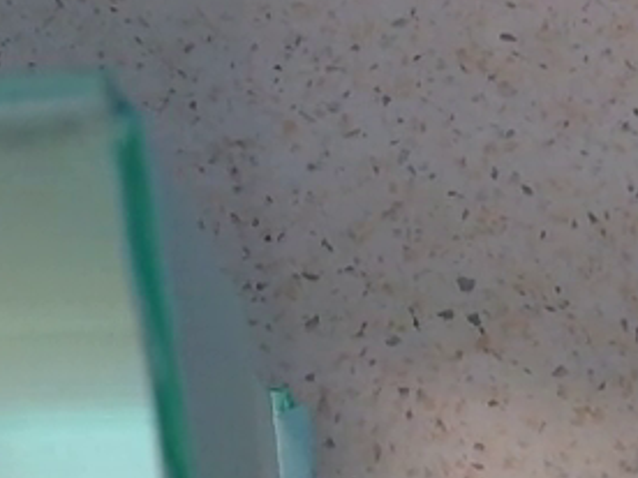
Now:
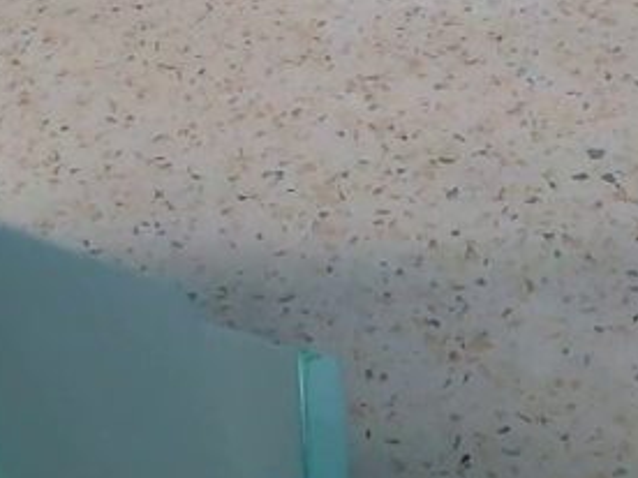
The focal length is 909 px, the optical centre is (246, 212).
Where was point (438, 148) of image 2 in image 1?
[303, 258]
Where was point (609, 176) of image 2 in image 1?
[475, 316]
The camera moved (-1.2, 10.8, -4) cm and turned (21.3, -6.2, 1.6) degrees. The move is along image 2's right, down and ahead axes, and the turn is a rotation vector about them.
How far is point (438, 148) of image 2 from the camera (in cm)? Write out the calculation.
Match in image 1: (303, 258)
Lens distortion: small
Corrected for the turn = (303, 258) rotated by (-21.3, 6.2, -1.6) degrees = (421, 621)
Shift in y = 621 − 148 = 473 px
Pixels from centre = 621 − 212 = 409 px
Depth = (focal length × move down − pixels from centre × move ahead) ÷ shift = (909 × 10.8 − 409 × (-4)) ÷ 473 = (9817.2 − (-1636)) ÷ 473 = 11453.2 ÷ 473 = 24.2 cm
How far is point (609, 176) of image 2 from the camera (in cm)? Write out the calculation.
Match in image 1: (475, 316)
Lens distortion: small
Corrected for the turn = (475, 316) rotated by (-21.3, 6.2, -1.6) degrees = (629, 694)
Shift in y = 694 − 176 = 518 px
Pixels from centre = 694 − 212 = 482 px
Depth = (focal length × move down − pixels from centre × move ahead) ÷ shift = (909 × 10.8 − 482 × (-4)) ÷ 518 = (9817.2 − (-1928)) ÷ 518 = 11745.2 ÷ 518 = 22.7 cm
